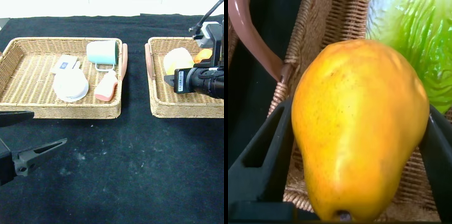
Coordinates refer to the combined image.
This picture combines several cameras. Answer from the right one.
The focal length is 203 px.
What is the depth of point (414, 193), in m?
0.195
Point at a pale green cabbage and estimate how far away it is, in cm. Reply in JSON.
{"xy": [424, 43], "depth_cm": 15.2}
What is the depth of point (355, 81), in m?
0.073
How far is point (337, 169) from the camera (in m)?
0.066
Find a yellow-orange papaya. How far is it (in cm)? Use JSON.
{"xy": [358, 124], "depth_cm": 6.9}
